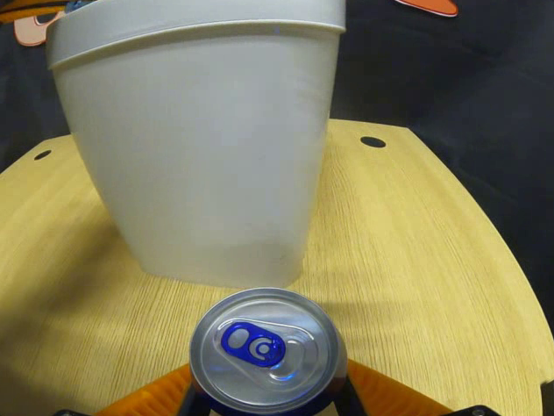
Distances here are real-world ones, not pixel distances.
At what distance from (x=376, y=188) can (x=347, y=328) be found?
0.24 m

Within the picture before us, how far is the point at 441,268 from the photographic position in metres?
0.26

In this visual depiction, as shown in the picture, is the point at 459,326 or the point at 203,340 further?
the point at 459,326

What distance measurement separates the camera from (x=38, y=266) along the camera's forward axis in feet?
0.81

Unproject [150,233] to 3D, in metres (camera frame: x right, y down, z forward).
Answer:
(-0.099, 0.021, 0.202)

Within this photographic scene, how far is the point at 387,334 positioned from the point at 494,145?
582 mm

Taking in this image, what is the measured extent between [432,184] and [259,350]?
0.41 metres

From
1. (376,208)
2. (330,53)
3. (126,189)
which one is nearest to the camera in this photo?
(330,53)

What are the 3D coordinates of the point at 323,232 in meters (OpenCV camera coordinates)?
(0.051, 0.029, 0.301)

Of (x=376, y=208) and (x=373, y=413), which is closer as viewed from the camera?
(x=373, y=413)

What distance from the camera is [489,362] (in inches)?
6.32

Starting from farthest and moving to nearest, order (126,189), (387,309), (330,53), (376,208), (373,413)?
(376,208) → (387,309) → (126,189) → (330,53) → (373,413)

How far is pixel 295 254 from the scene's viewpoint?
22.7cm

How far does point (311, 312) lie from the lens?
0.371 feet

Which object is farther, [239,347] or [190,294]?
[190,294]

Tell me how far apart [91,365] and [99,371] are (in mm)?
11

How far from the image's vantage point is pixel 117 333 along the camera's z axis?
0.19m

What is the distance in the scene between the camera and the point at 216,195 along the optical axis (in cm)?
17.5

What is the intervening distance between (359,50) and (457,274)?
0.49 m

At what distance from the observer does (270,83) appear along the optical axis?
0.424ft

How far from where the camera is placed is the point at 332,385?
92mm

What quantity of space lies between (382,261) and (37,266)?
0.41m

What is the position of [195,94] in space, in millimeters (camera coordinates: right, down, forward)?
(-40, -67, 129)
